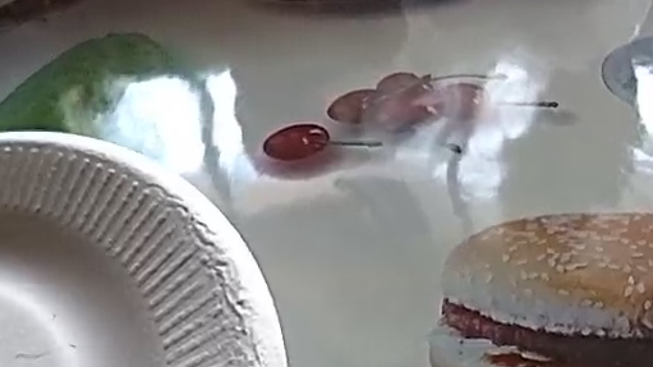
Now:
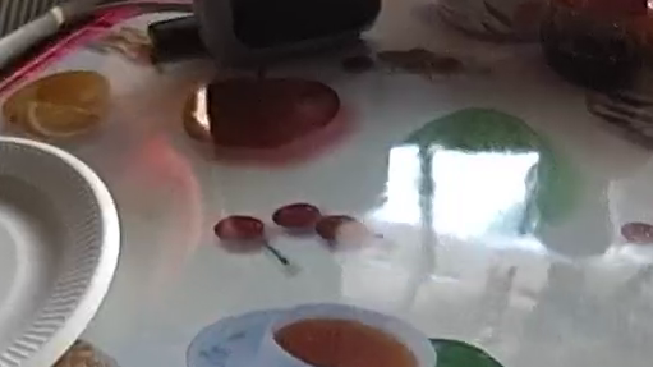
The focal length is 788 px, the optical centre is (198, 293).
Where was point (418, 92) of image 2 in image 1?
[25, 44]
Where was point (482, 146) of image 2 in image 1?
[85, 88]
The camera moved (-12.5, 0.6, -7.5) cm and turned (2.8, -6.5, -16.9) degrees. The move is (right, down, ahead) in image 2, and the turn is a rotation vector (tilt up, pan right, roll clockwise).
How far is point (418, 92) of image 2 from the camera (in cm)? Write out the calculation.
In image 1: (25, 44)
Lens distortion: too large to triangulate
Depth ≈ 40.5 cm
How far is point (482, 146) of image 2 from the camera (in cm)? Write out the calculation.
In image 1: (85, 88)
Lens distortion: too large to triangulate
Depth ≈ 35.8 cm
